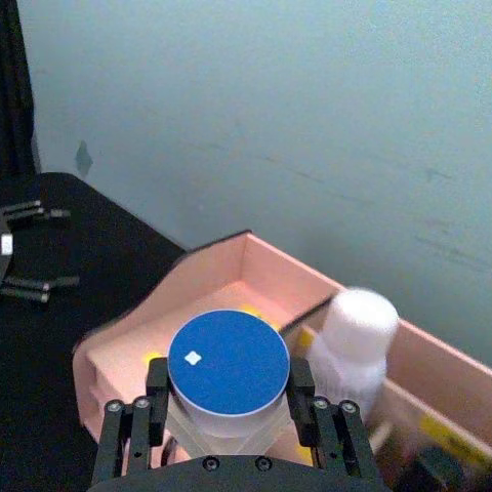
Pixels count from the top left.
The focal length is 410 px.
Query: The round blue lid at (229, 359) less wide than 98 millimetres? Answer yes or no.
Result: Yes
Query: Say how far the round blue lid at (229, 359) is from the white bottle at (347, 353). Tell me briefly.
Result: Somewhere around 93 millimetres.
